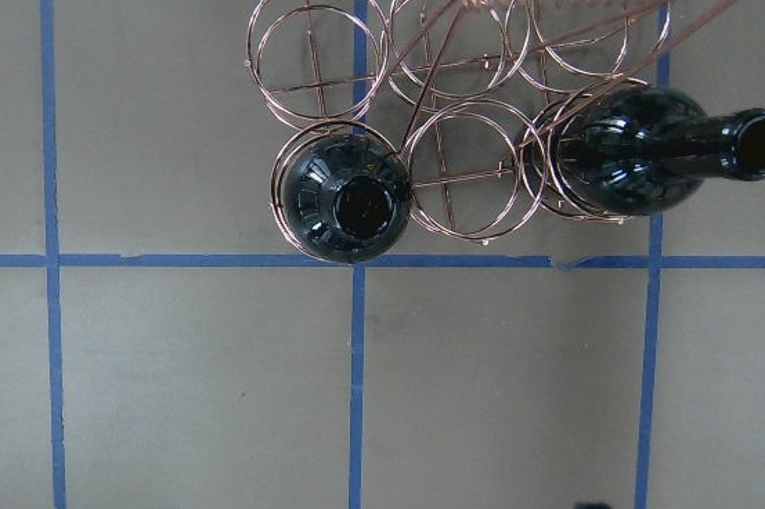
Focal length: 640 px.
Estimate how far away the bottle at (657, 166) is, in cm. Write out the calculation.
Physical size ~ 6.6 cm
Opposite edges: (657, 87), (657, 212)
Apparent size = 212 - 87 = 125 px
Depth = focal length * physical size / apparent size = 640 * 6.6 / 125 = 33.8 cm
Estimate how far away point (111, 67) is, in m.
0.492
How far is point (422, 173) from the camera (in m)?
0.500
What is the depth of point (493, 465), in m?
0.525
